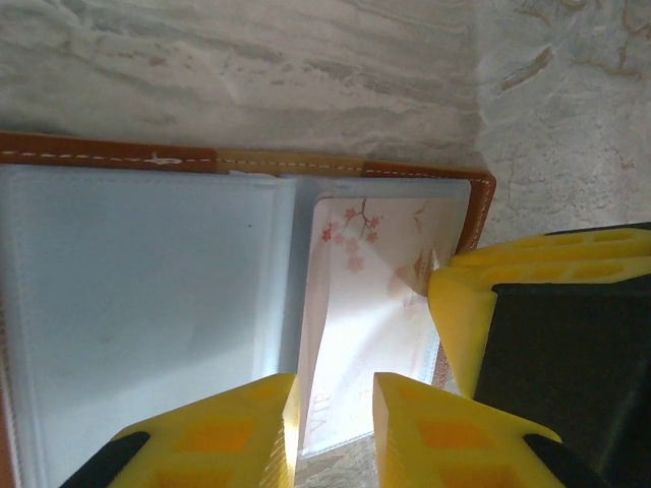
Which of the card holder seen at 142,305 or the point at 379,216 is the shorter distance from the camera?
The card holder seen at 142,305.

